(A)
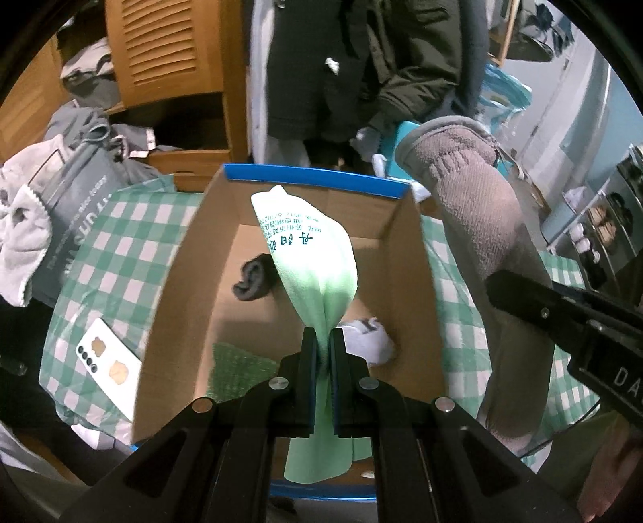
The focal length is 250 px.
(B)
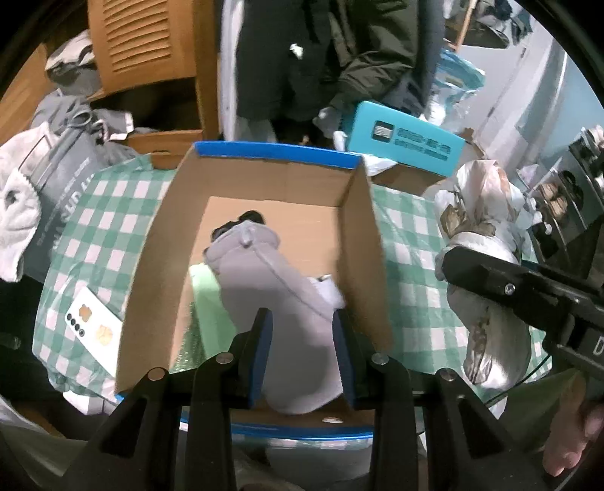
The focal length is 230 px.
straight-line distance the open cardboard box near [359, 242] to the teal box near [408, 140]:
41.5 centimeters
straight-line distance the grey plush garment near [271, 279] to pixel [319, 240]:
12.4 centimeters
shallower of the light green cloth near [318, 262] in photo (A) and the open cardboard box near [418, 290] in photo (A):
the light green cloth
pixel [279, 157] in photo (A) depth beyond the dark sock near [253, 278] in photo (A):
42.3 centimeters
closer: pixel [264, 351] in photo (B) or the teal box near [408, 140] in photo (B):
pixel [264, 351] in photo (B)
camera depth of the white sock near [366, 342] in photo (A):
23.7 centimeters
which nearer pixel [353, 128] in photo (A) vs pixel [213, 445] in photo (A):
pixel [213, 445] in photo (A)
